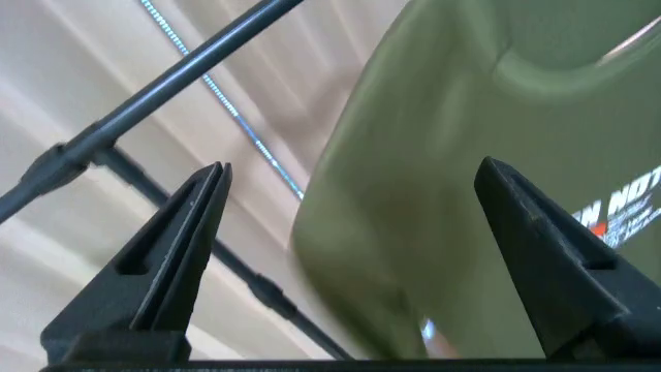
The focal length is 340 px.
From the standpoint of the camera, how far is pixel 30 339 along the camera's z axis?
641 mm

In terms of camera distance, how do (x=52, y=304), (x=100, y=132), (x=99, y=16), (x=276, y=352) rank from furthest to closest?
(x=276, y=352), (x=52, y=304), (x=99, y=16), (x=100, y=132)

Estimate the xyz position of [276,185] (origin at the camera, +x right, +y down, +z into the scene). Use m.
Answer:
(-0.099, -0.001, 0.658)

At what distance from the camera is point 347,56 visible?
1.960 feet

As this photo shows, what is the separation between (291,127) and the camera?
617 millimetres

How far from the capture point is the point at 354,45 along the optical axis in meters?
0.60

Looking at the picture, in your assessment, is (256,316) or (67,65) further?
(256,316)

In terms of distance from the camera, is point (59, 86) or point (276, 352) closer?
point (59, 86)

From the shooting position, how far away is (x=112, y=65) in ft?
1.57

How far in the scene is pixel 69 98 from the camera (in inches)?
19.21

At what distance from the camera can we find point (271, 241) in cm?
73.2

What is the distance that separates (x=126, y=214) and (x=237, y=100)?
28.1 cm

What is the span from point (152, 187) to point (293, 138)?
31.1 cm

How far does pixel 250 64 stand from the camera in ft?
1.81

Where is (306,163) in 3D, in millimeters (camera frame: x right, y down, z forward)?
(-41, -44, 666)

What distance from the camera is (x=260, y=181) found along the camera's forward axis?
644 millimetres

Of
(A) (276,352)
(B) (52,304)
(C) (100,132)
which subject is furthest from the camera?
(A) (276,352)

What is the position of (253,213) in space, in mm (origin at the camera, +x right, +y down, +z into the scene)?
(-146, 55, 671)

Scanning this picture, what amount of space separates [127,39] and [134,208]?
10.98 inches

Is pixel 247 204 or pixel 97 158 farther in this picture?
pixel 247 204

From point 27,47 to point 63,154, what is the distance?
0.25 m

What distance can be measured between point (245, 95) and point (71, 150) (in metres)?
0.29

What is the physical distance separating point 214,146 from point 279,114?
0.413 feet
